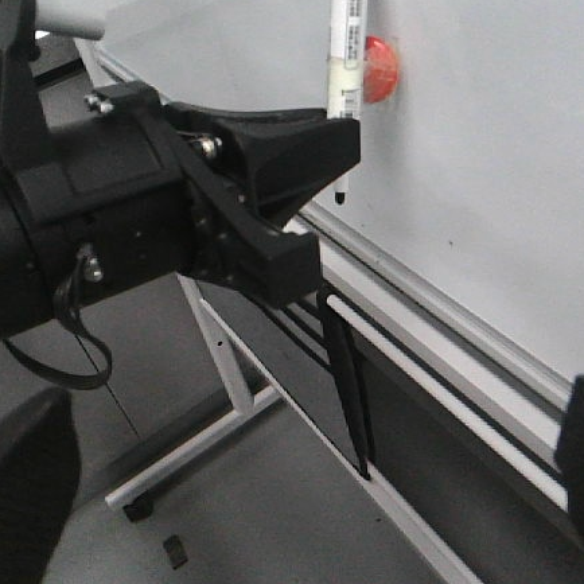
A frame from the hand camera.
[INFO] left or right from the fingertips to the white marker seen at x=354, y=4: right
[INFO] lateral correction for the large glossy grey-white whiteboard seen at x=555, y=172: right
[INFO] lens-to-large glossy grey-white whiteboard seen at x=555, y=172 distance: 10 in
